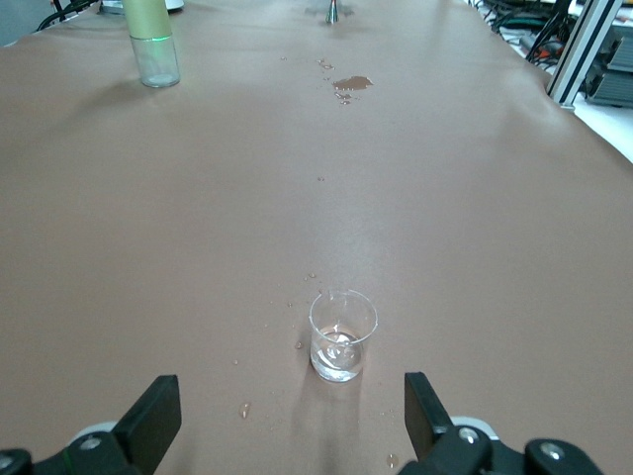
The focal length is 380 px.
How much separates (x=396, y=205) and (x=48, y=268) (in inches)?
15.27

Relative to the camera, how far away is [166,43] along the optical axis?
2.233 feet

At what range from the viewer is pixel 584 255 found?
42.9 cm

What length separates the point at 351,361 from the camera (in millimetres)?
315

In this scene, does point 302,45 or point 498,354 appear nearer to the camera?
point 498,354

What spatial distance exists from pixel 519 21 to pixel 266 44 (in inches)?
31.97

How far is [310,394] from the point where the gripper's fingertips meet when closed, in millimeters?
149

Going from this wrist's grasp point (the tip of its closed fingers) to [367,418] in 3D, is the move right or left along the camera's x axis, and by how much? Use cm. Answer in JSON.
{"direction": "right", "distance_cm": 4.8}

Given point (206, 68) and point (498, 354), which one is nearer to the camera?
point (498, 354)

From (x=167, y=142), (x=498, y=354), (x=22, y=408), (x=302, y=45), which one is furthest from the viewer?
(x=302, y=45)

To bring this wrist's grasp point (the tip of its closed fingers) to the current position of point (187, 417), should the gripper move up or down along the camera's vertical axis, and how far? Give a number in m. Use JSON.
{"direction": "down", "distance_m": 0.072}

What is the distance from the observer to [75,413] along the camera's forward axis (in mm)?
280

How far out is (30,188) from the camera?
47.4 centimetres

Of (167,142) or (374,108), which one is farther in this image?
(374,108)

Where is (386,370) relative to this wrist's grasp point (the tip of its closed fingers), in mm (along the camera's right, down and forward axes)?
(67, 50, 153)

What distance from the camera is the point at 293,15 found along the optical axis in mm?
1168

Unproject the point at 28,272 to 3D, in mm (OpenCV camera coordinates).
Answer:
(-288, 33, 376)

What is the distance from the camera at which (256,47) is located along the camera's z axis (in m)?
0.925

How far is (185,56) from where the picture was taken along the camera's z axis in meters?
0.849

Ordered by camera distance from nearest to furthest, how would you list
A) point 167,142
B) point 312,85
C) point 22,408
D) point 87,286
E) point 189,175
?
point 22,408 → point 87,286 → point 189,175 → point 167,142 → point 312,85

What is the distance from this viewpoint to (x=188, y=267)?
389mm

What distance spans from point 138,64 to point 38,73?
223 mm

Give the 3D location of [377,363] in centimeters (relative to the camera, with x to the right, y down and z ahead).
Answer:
(4.9, 10.5, 32.1)

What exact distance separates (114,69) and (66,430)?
73.5 cm

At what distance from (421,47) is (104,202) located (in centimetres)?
87.0

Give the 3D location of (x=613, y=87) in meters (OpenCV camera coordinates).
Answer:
(0.586, -0.301, 0.754)

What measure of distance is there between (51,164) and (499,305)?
0.582 meters
